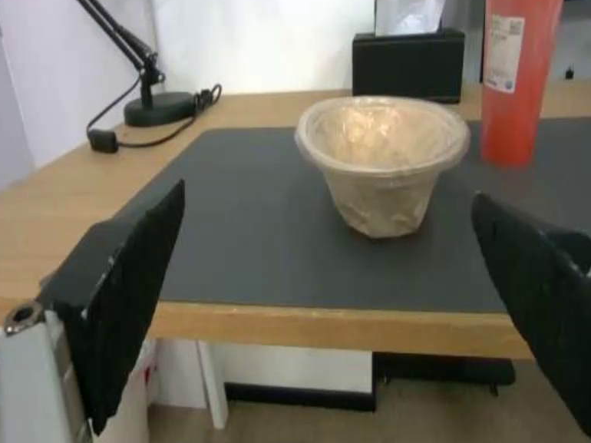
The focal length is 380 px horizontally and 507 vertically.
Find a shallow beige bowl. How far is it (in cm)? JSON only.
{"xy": [381, 150], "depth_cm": 39.5}
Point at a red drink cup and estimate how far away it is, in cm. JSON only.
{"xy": [526, 43], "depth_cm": 37.6}
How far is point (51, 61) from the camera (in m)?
0.910
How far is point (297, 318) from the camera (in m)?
0.268
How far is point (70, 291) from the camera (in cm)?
7.9
